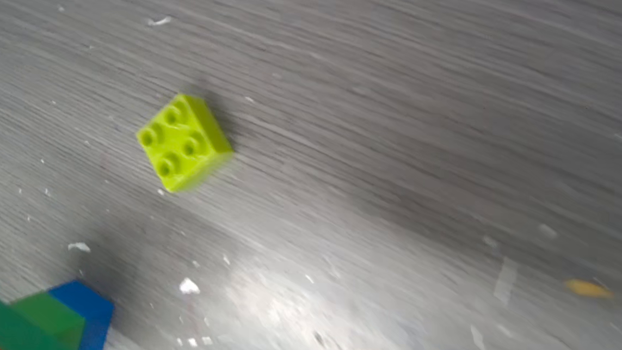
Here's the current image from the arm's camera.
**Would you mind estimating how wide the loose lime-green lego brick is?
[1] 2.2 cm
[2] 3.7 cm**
2

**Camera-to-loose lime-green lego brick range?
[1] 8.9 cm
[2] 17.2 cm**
2

